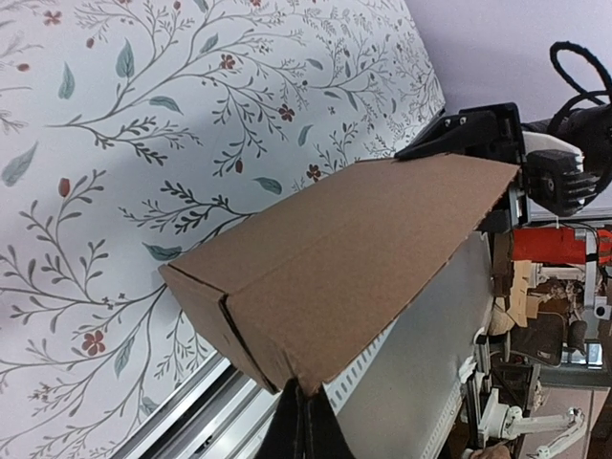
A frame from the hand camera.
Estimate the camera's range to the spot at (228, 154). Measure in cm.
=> ~24 cm
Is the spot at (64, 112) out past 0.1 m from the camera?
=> yes
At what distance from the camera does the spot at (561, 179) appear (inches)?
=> ~6 in
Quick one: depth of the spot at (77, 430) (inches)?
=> ~6 in
